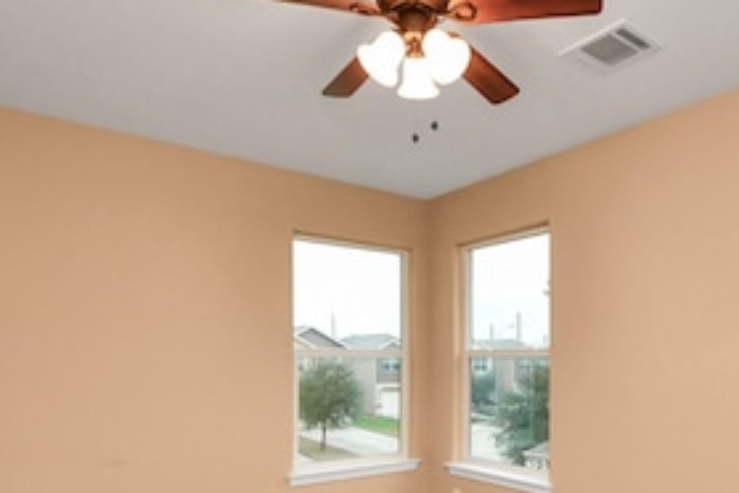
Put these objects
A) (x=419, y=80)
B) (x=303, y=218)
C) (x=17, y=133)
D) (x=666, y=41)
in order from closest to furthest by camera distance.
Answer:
(x=419, y=80), (x=666, y=41), (x=17, y=133), (x=303, y=218)

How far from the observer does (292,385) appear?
12.8 ft

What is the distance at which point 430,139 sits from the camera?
137 inches

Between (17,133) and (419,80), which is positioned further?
(17,133)

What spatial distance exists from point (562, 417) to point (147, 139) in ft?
8.65

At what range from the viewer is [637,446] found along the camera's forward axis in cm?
285

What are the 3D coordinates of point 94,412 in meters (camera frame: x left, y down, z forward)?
(1.33, 0.86, 3.33)

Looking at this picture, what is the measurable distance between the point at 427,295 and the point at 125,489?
7.26 ft

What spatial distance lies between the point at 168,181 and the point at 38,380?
1185 millimetres

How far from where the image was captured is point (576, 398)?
128 inches

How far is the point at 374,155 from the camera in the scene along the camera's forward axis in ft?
12.3

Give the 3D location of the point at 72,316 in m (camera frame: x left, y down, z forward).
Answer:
(1.39, 0.39, 3.36)

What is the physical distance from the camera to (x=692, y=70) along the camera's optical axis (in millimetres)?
2547

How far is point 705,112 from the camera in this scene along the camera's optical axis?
9.17 feet

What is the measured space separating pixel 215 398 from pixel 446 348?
1513mm

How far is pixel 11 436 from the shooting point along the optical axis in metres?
3.14

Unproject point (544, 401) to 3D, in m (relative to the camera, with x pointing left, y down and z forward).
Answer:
(-1.05, 0.93, 3.57)

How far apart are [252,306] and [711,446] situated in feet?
8.45

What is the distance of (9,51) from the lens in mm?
2854

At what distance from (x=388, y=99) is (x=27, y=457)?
235 cm

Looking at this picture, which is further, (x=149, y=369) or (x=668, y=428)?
(x=149, y=369)

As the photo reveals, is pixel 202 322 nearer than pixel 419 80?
No

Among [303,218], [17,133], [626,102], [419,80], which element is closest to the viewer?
[419,80]
